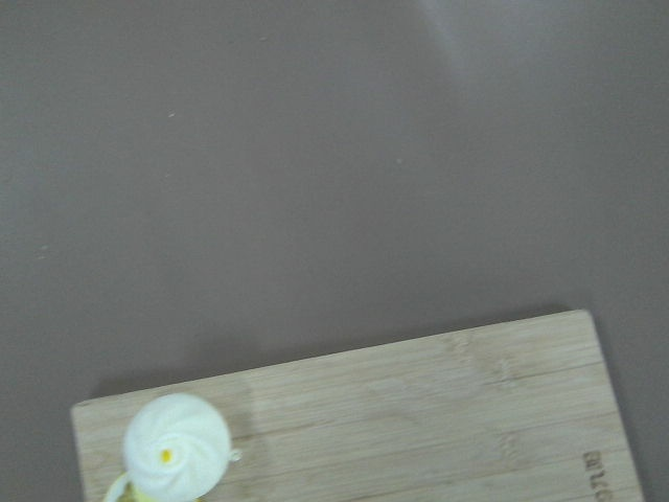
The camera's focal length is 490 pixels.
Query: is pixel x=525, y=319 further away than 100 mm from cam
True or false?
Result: true
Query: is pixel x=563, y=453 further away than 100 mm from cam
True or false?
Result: true
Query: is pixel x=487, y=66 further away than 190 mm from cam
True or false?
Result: true
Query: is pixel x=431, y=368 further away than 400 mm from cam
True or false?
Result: false
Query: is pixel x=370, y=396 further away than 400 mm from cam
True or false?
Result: false
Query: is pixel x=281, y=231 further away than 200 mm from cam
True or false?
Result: true
